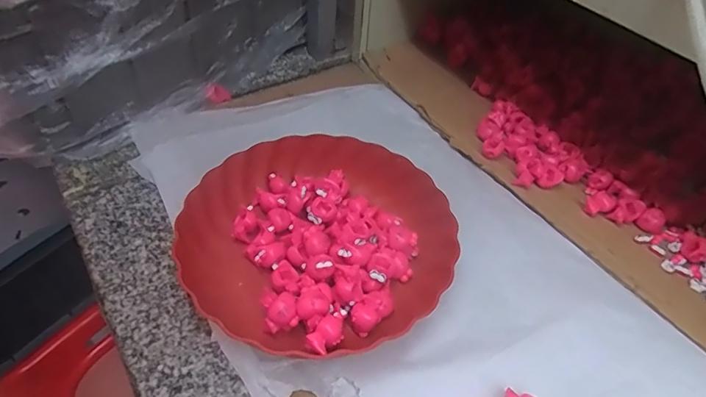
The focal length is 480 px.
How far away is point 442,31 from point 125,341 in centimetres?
58.1

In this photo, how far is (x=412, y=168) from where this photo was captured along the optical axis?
1.594 ft

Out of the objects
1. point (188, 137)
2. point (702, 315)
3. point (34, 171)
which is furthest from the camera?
point (34, 171)

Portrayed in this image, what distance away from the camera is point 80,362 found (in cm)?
70.3

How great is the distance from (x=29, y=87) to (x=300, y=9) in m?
0.342

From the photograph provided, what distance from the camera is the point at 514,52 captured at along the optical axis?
2.149 ft

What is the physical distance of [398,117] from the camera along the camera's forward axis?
1.974 ft

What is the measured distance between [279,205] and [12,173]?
2.031 ft

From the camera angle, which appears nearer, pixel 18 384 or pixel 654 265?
pixel 654 265

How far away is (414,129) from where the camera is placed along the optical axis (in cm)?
59.0

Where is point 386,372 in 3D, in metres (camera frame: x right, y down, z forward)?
(0.027, 0.138, 0.379)

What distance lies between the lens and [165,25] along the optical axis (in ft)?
1.703

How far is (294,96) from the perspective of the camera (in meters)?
0.616

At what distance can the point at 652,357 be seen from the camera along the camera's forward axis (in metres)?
0.394

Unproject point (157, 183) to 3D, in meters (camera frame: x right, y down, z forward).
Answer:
(-0.215, -0.017, 0.525)

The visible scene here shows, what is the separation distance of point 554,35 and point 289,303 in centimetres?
55.2

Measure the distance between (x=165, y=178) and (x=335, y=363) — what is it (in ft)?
0.955

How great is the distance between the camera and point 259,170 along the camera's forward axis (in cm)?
48.9

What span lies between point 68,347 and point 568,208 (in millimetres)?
691

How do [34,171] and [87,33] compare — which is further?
[34,171]

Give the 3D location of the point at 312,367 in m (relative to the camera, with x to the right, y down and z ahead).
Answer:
(-0.032, 0.134, 0.378)

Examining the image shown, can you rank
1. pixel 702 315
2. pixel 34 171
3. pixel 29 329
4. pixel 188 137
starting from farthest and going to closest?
pixel 34 171, pixel 29 329, pixel 188 137, pixel 702 315

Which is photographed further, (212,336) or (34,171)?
(34,171)
